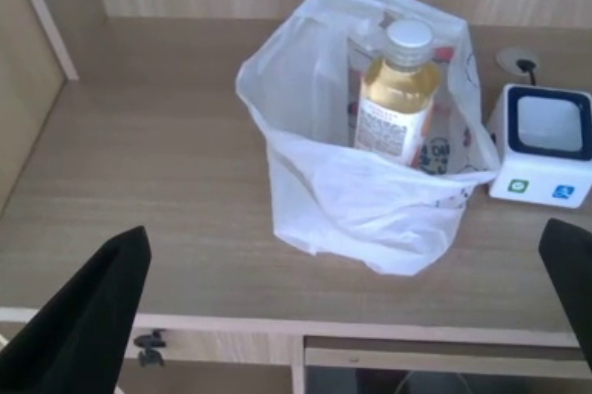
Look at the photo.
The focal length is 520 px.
Q: The white cap near (407, 51) needs to end up where the yellow liquid near (399, 89) is; how far left/right, up/down and forward/back should it go by the camera's axes? Report lengths in mm.
A: left by 2 mm, down by 22 mm and forward by 21 mm
Q: Given a 20 mm finger opening, is the white cap near (407, 51) narrow enough?
A: no
